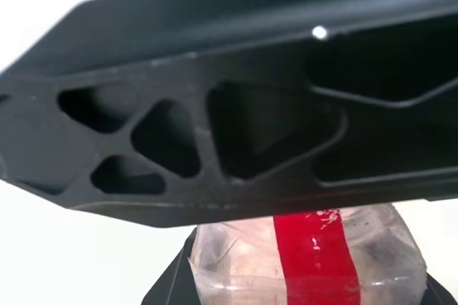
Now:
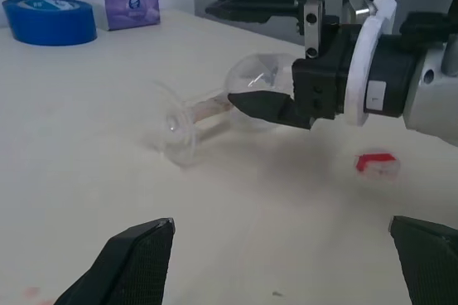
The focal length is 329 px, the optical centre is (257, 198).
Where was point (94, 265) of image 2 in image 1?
on the gripper
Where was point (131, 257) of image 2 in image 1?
on the gripper
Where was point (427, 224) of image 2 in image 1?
on the gripper
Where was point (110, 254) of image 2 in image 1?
on the gripper
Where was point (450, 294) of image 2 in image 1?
on the gripper
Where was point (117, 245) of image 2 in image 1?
on the gripper
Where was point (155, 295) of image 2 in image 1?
on the gripper
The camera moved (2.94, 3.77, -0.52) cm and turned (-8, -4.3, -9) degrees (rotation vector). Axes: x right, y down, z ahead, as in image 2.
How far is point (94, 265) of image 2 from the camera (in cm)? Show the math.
Same point in image 1: it moves with the camera, so can't triangulate
Estimated depth ~ 7.0 cm
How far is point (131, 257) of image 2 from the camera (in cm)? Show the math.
Same point in image 1: it moves with the camera, so can't triangulate
Estimated depth ~ 7.2 cm
